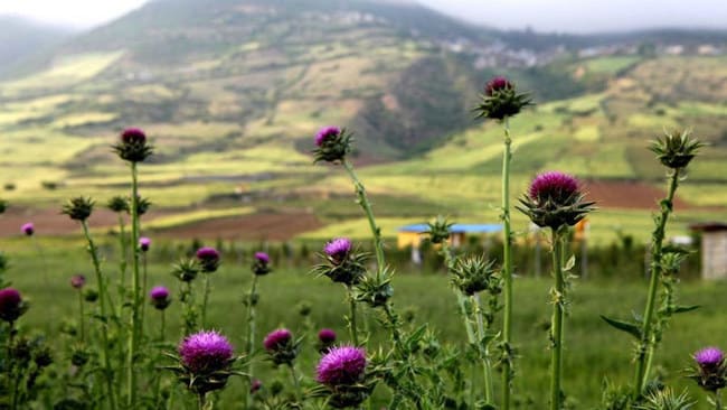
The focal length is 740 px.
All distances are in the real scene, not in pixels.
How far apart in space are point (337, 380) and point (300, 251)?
139 ft

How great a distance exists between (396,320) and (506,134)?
3.06 feet

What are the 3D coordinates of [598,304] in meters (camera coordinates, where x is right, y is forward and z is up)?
(7.25, 22.81, -3.05)

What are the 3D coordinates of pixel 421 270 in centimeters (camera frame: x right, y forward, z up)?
(310, 3988, -352)

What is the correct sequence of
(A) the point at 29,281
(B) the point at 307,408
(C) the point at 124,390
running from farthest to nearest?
(A) the point at 29,281
(C) the point at 124,390
(B) the point at 307,408

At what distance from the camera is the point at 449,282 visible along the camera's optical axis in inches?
121

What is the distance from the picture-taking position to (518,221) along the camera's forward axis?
78.3 meters

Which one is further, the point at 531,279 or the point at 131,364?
the point at 531,279

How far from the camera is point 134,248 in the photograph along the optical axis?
13.7 ft

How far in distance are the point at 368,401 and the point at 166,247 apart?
46034 millimetres

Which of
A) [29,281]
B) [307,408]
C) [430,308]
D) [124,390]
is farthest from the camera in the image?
[29,281]

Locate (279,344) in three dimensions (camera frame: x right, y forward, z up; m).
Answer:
(-0.45, 3.96, -0.74)

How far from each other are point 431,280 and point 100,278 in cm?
2830

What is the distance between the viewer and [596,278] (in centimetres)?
3381

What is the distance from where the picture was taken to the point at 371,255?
332 centimetres

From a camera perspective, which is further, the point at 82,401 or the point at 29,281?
the point at 29,281

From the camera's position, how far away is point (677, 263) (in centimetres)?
324

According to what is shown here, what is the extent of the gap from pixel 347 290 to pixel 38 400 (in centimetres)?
486

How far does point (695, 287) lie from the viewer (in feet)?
94.1

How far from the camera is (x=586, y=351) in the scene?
47.5 ft

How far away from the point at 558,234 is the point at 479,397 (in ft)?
7.73

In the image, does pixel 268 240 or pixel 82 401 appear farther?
pixel 268 240

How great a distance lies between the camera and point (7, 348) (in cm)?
469
